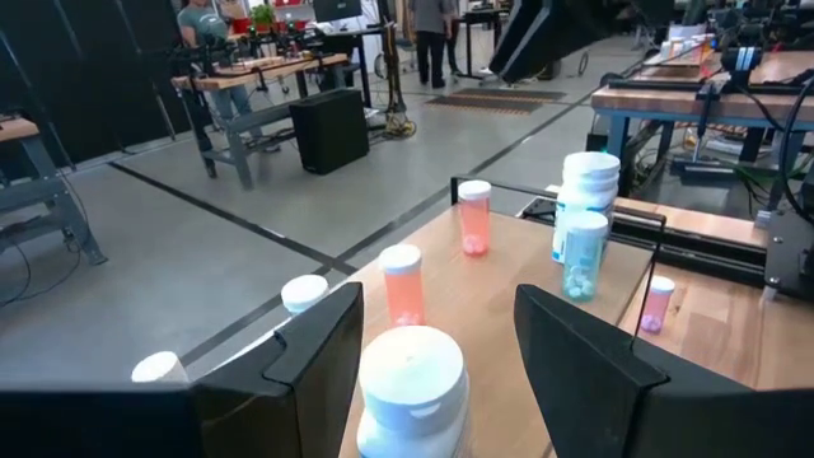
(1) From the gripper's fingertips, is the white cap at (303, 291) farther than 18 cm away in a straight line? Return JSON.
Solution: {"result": false}
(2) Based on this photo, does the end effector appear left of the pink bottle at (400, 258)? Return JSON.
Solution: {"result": false}
